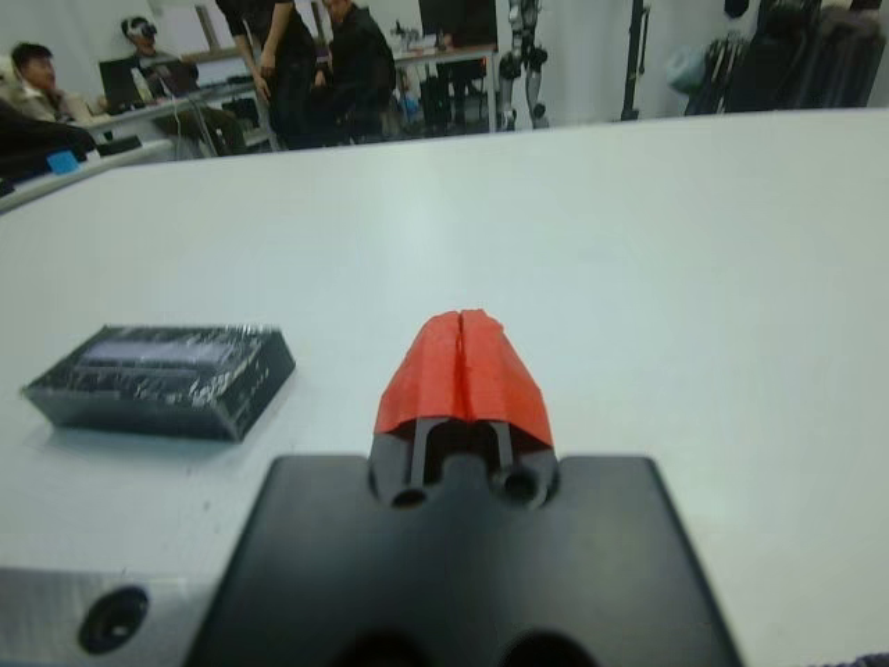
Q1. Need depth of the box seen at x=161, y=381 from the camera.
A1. About 0.187 metres from the camera.

